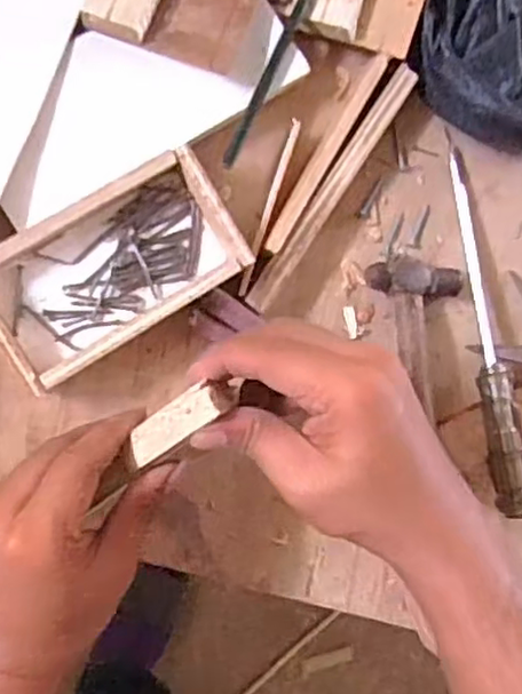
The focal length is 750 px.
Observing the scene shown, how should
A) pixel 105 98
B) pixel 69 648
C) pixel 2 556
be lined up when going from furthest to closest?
pixel 105 98 → pixel 69 648 → pixel 2 556

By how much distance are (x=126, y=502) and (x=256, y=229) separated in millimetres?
183

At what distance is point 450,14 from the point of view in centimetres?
46.3

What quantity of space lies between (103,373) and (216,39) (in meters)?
0.207

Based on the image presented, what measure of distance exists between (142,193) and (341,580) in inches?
10.48

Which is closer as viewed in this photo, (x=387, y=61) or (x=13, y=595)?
(x=13, y=595)

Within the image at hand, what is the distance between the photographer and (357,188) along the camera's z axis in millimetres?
478

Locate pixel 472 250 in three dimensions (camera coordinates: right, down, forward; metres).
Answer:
(0.135, -0.062, 0.485)

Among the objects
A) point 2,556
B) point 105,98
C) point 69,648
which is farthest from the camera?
point 105,98

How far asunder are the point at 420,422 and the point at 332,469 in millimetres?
47

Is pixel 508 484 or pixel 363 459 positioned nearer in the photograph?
pixel 363 459

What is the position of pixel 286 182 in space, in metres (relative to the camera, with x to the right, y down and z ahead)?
(0.015, -0.100, 0.453)

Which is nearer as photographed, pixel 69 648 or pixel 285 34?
pixel 69 648

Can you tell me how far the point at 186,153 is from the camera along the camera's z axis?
416mm

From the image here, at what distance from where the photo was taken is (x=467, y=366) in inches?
19.14

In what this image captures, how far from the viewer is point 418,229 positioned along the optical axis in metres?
0.487

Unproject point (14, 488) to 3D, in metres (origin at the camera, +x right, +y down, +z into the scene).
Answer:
(-0.115, 0.066, 0.345)

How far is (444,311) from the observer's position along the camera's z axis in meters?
0.492

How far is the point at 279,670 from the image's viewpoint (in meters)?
1.173

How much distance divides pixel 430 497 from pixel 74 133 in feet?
0.902

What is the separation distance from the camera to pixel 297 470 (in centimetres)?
34.0

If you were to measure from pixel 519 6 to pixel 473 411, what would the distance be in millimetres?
252

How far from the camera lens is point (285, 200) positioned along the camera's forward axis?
0.451 m
